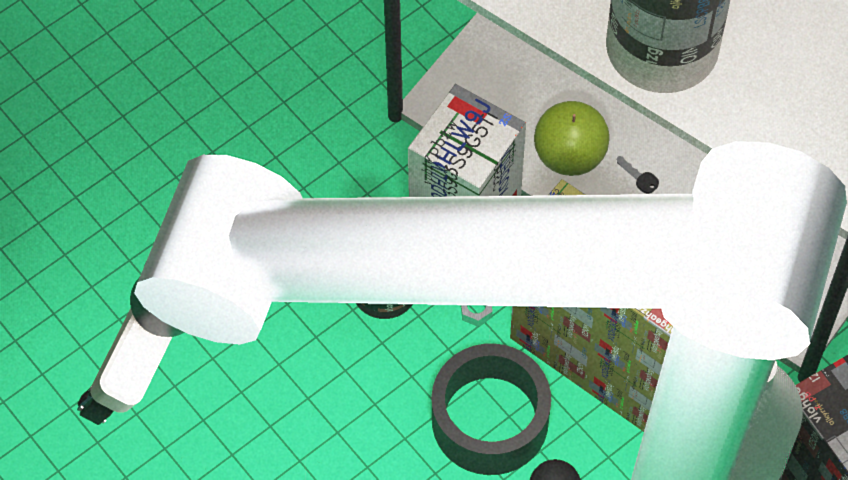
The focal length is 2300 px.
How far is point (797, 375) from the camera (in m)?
1.94
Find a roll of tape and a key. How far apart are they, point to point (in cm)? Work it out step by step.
Roll of tape: pixel (490, 368), depth ≈ 192.0 cm
Key: pixel (640, 178), depth ≈ 200.6 cm
Difference in the image plane ≈ 20.9 cm
Depth difference = 200.6 - 192.0 = 8.6 cm
Distance = √(difference in the image plane² + depth difference²) = √(20.9² + 8.6²) = 22.6 cm
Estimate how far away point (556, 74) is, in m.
2.06
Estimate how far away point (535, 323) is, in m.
1.89
